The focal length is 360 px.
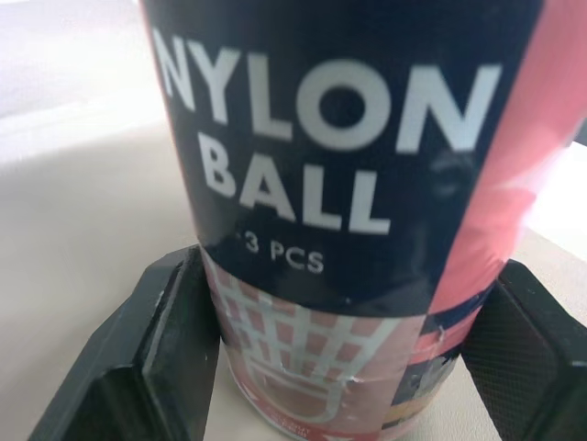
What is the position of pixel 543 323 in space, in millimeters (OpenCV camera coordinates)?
(42, 17, 60)

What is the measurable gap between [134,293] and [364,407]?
4.7 centimetres

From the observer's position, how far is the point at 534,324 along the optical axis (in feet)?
0.20

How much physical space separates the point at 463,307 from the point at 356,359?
0.02 m

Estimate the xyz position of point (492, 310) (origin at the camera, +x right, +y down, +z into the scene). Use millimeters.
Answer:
(39, 17, 70)

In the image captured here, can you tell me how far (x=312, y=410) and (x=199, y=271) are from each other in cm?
3.5

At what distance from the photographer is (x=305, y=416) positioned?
2.85 inches

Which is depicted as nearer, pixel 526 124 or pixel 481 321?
pixel 526 124

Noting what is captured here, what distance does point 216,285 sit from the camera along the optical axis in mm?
65

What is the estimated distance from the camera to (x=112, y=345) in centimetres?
5.6

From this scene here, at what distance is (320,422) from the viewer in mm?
72

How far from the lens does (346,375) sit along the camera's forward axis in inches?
2.48

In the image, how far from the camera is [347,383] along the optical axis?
2.53 inches

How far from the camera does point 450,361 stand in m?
0.07

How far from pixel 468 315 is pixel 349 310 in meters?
0.02

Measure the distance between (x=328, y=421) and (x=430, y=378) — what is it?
2.2 centimetres

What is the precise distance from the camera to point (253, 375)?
0.241 feet

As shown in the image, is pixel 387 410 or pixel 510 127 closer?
pixel 510 127

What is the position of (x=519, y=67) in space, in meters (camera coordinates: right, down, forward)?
(0.025, -0.017, 0.040)
